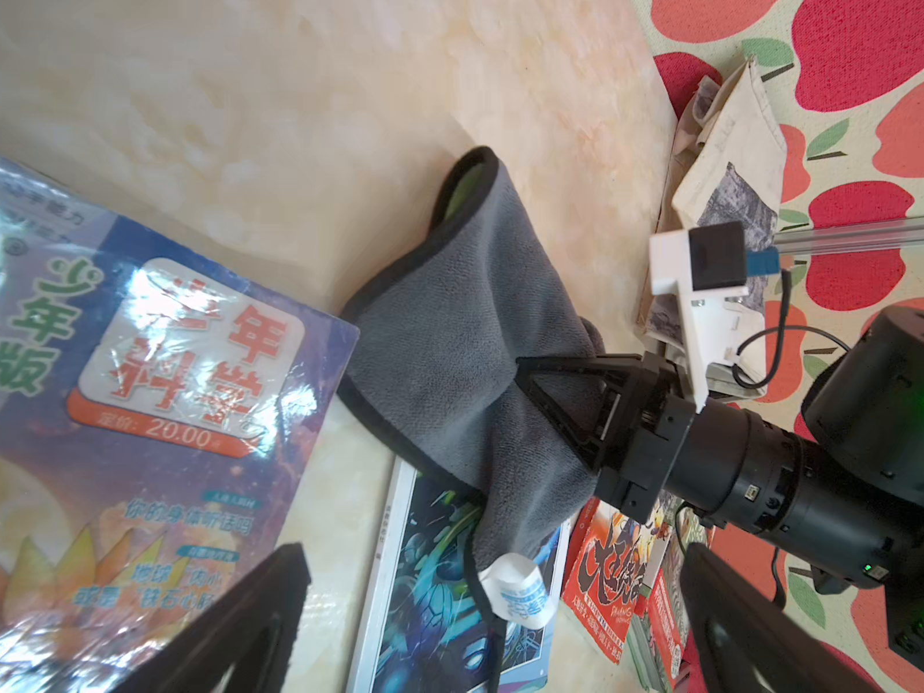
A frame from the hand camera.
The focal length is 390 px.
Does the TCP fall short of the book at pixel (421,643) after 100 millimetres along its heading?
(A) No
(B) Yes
A
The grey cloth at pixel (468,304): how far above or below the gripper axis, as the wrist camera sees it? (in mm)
up 11 millimetres
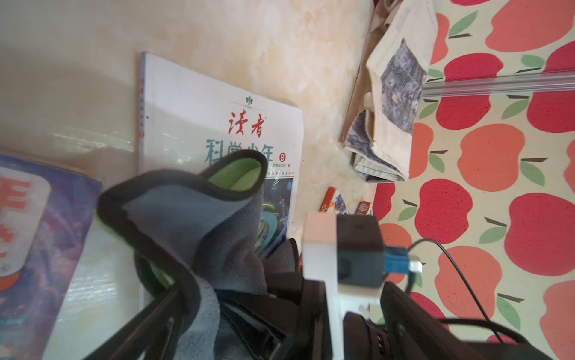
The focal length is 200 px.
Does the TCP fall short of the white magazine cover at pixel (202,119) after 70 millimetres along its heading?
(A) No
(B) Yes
B
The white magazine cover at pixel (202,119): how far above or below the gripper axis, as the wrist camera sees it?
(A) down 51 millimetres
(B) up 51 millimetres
B
